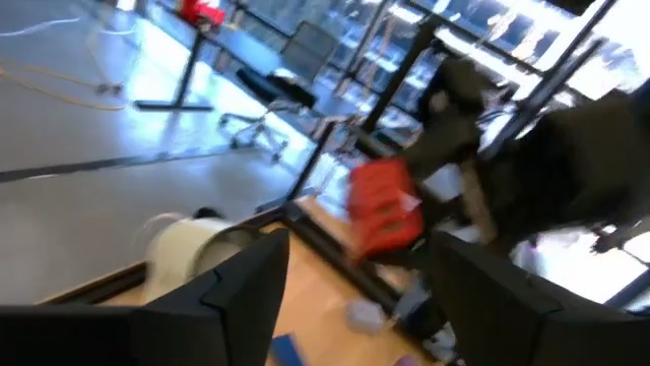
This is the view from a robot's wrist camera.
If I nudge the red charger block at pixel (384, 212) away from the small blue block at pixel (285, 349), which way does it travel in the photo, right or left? right
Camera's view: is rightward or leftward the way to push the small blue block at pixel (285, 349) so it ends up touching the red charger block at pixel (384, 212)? rightward
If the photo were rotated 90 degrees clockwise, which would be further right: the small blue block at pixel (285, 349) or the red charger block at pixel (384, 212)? the red charger block
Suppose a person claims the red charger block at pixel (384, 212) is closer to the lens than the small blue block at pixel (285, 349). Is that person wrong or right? right
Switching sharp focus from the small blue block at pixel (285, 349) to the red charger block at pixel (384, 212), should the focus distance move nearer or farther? nearer
